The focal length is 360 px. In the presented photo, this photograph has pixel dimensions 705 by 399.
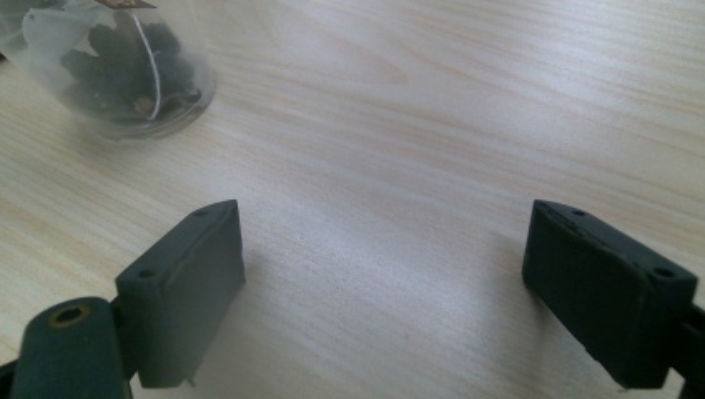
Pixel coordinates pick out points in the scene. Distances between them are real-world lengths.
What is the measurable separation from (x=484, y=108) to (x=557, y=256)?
0.080 m

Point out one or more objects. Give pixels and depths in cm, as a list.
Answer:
- tea bag (125,64): 12.4 cm

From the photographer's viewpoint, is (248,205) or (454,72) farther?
(454,72)

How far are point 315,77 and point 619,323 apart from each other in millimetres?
133

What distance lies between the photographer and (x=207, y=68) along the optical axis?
0.154m

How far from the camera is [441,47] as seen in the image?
16.2 centimetres

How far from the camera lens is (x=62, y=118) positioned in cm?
14.9

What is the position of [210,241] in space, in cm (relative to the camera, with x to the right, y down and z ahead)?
(-3.0, 0.9, 7.7)

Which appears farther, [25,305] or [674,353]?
[25,305]

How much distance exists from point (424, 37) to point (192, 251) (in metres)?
0.142

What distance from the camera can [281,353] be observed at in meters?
0.106

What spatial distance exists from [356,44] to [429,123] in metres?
0.054

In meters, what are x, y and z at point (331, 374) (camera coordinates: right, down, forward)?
(-0.006, 0.050, 0.103)

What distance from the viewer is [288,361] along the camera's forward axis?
0.105 meters

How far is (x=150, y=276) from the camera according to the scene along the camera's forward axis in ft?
0.204

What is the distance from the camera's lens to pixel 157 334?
0.062 metres

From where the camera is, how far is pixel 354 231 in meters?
0.123

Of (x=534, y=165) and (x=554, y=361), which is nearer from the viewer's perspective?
(x=554, y=361)
